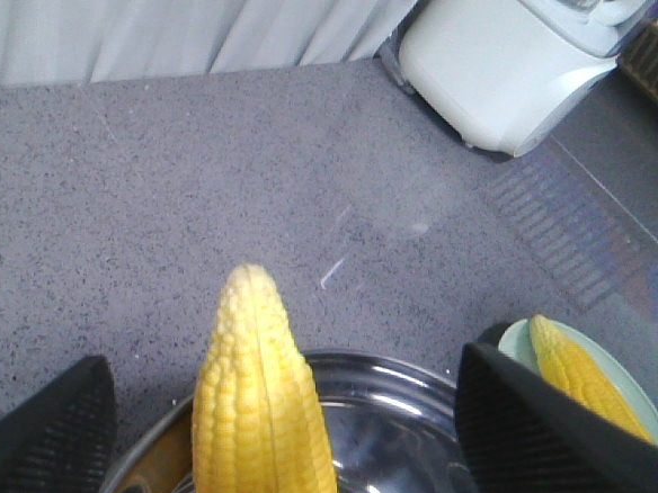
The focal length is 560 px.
If the green plate at (514, 343) were picked up and set down at the corn, which way would it have moved across the image: left or right? Answer in JSON.
=> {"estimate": "left"}
To move away from the corn, should the gripper go up or down in the image? Answer in JSON.
=> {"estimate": "up"}
With a forward move of 10 centimeters, do the fingertips end up short of where they'd be level with the green plate at (514, 343)? Answer in JSON.
=> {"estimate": true}
The corn is the goal; which way does the green plate at (514, 343) move relative to the camera: farther or closer? Answer in JSON.
=> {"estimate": "closer"}
